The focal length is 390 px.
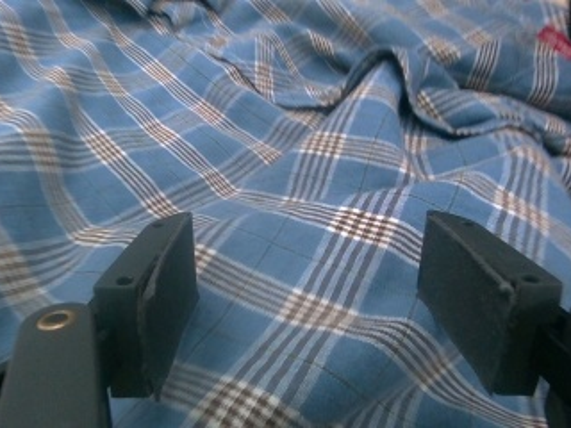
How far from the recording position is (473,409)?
12.0 cm

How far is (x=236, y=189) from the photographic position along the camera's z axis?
0.191m

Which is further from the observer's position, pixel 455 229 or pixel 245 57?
pixel 245 57

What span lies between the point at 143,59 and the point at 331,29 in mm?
124

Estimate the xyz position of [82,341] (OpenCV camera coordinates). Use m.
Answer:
(-0.033, 0.021, 0.061)

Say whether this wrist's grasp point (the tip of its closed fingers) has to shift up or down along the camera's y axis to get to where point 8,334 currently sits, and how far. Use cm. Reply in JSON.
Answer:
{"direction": "down", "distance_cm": 3.3}

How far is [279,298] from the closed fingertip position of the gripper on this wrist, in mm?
33

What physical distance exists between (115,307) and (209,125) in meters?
0.158

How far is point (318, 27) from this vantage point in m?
0.262

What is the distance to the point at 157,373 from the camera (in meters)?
0.076

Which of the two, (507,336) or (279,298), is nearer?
(507,336)

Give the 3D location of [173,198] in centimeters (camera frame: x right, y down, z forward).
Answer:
(-5.4, -0.7, 18.5)

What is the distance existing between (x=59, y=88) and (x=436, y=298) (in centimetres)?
18.6

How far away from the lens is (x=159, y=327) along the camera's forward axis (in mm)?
78

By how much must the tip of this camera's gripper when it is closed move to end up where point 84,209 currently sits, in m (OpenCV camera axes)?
(-0.095, -0.010, 0.055)

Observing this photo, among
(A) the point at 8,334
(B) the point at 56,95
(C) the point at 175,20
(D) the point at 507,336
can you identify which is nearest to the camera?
(D) the point at 507,336

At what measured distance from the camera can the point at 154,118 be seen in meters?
0.210

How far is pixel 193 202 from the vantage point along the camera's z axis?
184 millimetres

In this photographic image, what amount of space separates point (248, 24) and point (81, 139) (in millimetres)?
147

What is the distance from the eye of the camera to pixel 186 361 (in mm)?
106

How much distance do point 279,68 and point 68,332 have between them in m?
0.209

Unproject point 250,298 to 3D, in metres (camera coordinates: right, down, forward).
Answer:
(-0.012, 0.030, 0.136)

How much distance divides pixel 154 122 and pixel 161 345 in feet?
0.521

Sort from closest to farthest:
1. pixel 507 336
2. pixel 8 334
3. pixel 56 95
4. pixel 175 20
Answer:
1. pixel 507 336
2. pixel 8 334
3. pixel 56 95
4. pixel 175 20

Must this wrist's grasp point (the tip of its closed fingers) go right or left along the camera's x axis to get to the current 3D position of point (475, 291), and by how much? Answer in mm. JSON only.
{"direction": "right", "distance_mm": 34}

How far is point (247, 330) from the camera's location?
13.1cm

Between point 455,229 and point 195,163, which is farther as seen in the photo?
point 195,163
